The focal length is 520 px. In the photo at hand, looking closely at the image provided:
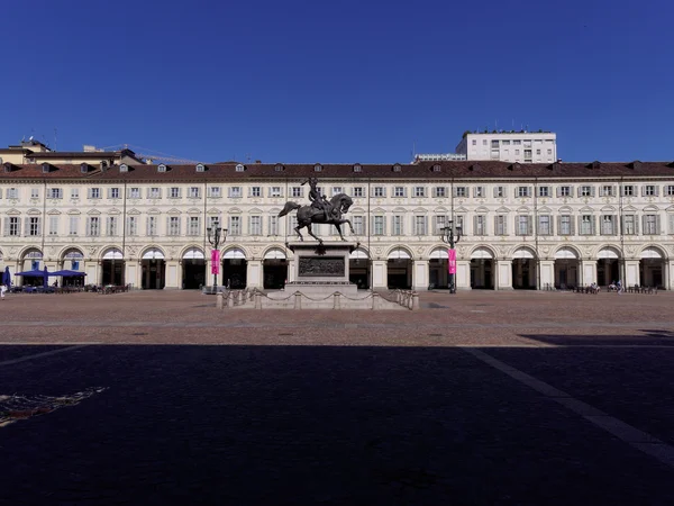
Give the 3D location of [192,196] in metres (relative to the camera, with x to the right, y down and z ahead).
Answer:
(-17.13, -6.73, 61.25)

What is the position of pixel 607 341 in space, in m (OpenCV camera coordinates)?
(6.92, 2.26, 13.22)

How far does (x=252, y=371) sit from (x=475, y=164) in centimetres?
6033

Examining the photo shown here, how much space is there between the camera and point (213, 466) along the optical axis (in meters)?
4.26

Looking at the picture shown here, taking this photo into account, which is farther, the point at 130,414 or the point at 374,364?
the point at 374,364

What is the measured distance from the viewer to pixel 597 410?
609 centimetres

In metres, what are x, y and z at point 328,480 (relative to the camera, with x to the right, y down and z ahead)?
(-0.07, 1.76, 3.98)

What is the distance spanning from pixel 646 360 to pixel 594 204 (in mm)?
56006

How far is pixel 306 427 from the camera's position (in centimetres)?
535

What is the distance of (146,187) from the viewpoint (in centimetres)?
6112

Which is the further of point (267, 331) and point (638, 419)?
point (267, 331)

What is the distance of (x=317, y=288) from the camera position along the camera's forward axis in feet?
91.1

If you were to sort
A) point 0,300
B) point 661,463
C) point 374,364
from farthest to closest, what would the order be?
point 0,300 → point 374,364 → point 661,463

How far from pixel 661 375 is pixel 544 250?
5543 centimetres

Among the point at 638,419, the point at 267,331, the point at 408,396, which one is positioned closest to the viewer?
the point at 638,419

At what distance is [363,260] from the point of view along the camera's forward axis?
64125 mm

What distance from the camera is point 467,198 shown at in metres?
60.9

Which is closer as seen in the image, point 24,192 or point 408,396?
point 408,396

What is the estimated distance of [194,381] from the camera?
7785 millimetres

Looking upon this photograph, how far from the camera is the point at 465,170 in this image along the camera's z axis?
6328 centimetres

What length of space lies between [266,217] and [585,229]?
3741 centimetres

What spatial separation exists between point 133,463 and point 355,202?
2277 inches

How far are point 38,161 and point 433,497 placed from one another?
8405 cm
